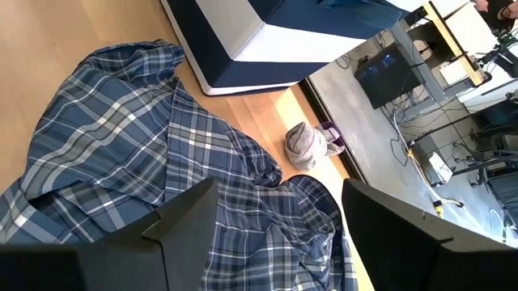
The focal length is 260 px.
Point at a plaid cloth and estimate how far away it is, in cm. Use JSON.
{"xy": [128, 144], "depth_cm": 22.6}
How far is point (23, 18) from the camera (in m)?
0.27
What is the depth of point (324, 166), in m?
0.46
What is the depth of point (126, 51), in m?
0.28
